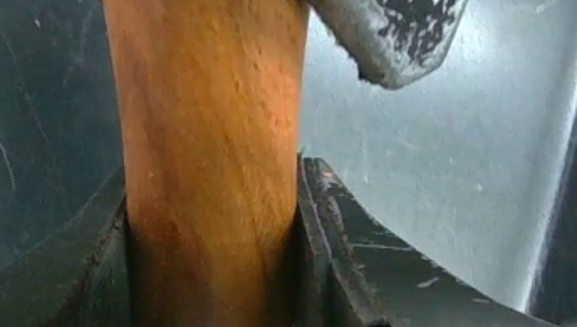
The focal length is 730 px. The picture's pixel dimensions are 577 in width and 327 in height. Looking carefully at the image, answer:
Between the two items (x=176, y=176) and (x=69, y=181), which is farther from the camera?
(x=69, y=181)

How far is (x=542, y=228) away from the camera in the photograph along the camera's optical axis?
0.222 m

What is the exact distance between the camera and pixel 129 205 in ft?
0.370

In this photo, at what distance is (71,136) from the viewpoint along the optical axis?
192mm

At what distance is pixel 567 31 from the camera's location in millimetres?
225

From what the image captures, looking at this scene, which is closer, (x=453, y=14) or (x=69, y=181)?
(x=453, y=14)

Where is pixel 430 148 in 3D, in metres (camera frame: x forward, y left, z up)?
(0.215, -0.041, 0.005)

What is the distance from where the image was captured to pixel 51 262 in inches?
3.66

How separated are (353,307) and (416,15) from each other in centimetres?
3.6

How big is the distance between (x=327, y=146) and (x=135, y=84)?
0.117 meters

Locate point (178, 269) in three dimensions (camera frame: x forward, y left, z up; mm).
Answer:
(111, 17, -16)

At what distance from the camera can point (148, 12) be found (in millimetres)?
86

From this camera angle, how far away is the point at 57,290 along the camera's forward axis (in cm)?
8.3

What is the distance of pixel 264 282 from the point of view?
0.117 metres

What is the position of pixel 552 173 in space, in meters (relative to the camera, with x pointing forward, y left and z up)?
(0.223, -0.078, -0.002)

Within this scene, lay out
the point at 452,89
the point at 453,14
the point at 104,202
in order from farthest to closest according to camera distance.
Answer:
1. the point at 452,89
2. the point at 104,202
3. the point at 453,14

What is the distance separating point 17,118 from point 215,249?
10.4 cm

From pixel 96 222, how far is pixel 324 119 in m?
0.109

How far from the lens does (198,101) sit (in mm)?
93

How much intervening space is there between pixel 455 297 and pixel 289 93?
1.33 inches

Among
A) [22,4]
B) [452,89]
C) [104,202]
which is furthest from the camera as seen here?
[452,89]

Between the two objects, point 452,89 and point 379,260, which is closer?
point 379,260

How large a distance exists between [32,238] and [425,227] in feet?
0.358
